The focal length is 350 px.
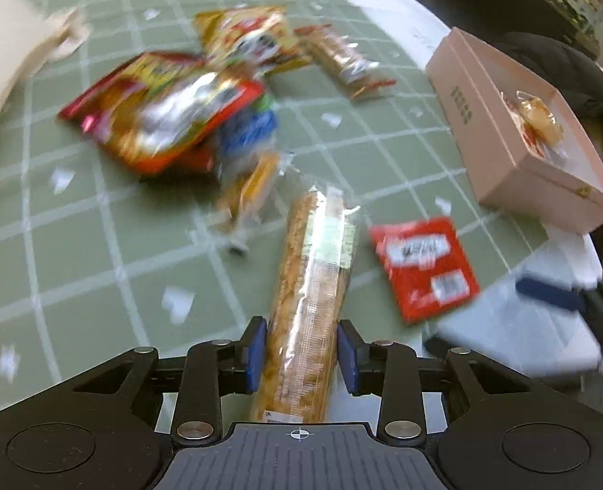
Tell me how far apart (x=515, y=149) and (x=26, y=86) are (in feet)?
1.286

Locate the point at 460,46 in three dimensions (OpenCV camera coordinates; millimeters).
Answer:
(165, -204, 295)

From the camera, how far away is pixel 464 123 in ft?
0.952

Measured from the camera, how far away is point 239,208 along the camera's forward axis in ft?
0.616

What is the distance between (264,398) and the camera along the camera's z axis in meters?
0.126

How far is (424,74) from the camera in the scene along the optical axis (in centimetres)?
35.5

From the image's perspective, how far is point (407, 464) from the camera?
0.166 feet

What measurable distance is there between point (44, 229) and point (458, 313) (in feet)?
0.850

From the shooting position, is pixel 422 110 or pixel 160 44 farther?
pixel 422 110

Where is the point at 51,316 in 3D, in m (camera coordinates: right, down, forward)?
(-0.125, 0.036, 0.142)

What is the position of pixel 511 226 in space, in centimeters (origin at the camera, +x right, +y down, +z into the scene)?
(18.5, -1.6, 27.1)

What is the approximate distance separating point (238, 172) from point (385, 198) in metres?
0.104

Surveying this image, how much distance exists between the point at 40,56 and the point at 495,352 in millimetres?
425

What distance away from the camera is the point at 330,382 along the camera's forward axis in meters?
0.134

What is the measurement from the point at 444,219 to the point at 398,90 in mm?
159

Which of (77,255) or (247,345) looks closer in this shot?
(247,345)

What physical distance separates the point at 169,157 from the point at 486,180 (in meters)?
0.240

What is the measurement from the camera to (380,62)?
33.5 centimetres

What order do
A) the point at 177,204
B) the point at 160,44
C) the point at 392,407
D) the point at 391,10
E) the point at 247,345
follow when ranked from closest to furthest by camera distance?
the point at 392,407 < the point at 247,345 < the point at 177,204 < the point at 160,44 < the point at 391,10

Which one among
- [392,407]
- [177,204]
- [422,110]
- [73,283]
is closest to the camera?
[392,407]

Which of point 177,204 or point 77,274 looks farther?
point 177,204

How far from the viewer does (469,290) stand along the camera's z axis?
0.216 meters

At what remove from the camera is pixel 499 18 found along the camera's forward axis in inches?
59.92
